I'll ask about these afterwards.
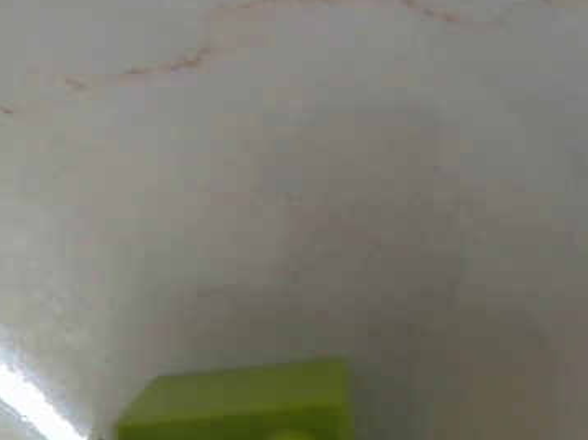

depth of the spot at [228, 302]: 10.2 centimetres.
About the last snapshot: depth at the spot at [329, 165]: 9.9 centimetres.
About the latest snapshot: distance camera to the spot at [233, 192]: 10.0 centimetres.
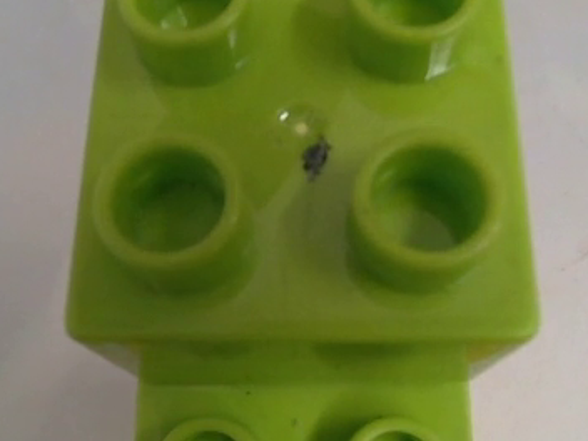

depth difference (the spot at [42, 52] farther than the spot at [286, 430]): 14.8 centimetres.
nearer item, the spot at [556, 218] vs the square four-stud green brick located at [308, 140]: The square four-stud green brick located at [308, 140].
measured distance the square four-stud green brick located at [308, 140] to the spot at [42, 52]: 17.4 centimetres.
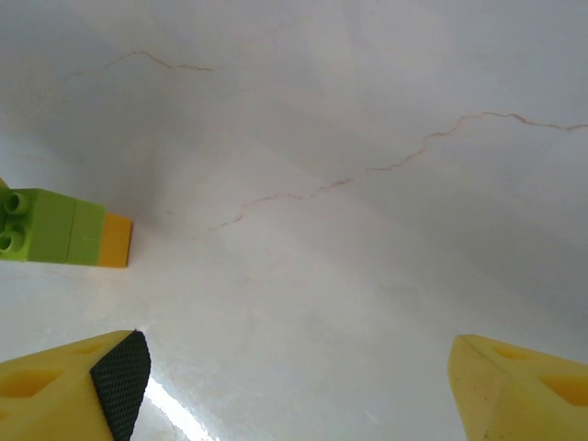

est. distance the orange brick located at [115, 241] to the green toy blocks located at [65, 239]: 4.2 centimetres.
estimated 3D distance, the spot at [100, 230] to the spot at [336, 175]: 13.4 centimetres.
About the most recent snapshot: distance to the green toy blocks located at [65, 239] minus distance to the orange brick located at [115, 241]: -4.1 centimetres.
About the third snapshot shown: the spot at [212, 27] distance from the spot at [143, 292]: 18.4 centimetres.
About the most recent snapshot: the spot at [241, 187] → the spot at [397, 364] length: 12.8 centimetres.
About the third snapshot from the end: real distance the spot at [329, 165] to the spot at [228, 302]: 2.7 centimetres.
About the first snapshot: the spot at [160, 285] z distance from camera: 10.2 centimetres.
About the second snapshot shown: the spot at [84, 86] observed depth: 19.8 centimetres.
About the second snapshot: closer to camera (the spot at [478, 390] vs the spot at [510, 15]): The spot at [478, 390].
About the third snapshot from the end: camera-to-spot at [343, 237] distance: 10.0 centimetres.
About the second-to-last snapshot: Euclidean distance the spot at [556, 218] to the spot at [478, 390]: 5.1 centimetres.
